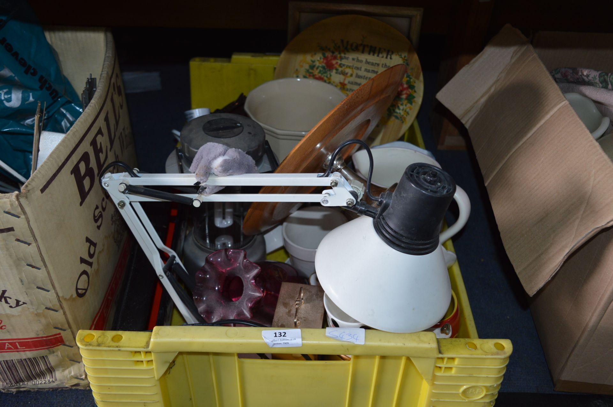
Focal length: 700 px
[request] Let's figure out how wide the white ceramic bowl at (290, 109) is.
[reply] 6.6 in
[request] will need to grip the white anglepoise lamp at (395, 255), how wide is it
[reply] 7.7 in
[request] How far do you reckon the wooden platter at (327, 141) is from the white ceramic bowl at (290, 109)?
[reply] 18.0 in
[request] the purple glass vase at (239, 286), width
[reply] 4.0 in
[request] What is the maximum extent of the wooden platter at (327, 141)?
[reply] 12.6 in
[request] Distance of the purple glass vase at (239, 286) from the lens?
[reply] 42.2 in
